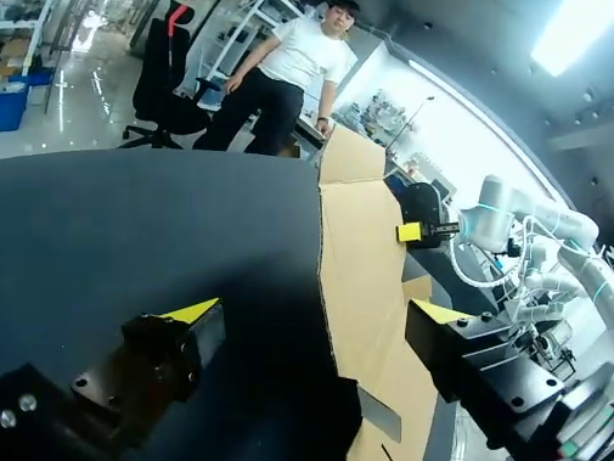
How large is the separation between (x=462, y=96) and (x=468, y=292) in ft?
12.929

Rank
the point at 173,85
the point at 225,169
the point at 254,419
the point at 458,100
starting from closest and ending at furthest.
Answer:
1. the point at 254,419
2. the point at 225,169
3. the point at 173,85
4. the point at 458,100

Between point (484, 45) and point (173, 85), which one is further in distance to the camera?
point (484, 45)

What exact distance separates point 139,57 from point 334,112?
3655mm

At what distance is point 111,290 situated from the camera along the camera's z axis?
186 mm

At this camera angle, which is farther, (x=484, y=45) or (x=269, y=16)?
(x=484, y=45)

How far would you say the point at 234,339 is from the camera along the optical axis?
237 mm

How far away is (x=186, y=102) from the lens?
1412 mm

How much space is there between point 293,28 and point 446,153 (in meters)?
3.880

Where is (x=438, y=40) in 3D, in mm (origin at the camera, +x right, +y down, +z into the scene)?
(2376, -3425, 3234)

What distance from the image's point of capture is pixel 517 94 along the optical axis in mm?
2820

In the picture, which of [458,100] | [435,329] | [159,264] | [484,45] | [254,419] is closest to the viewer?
[435,329]

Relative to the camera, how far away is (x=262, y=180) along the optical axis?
548 mm

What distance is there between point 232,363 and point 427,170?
4669 millimetres

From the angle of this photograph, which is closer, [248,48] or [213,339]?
[213,339]

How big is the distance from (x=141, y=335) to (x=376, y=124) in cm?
509.0

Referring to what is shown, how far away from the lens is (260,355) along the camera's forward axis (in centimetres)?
24.0

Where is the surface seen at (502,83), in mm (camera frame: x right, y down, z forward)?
(3414, -2522, 2915)

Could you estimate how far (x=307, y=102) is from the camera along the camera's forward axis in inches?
148.80

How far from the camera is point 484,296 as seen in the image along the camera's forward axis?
1.042m

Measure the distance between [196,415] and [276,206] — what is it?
15.78 inches

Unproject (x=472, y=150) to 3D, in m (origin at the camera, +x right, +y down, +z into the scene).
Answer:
(3.002, -1.424, 3.779)

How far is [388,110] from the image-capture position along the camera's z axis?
4354mm
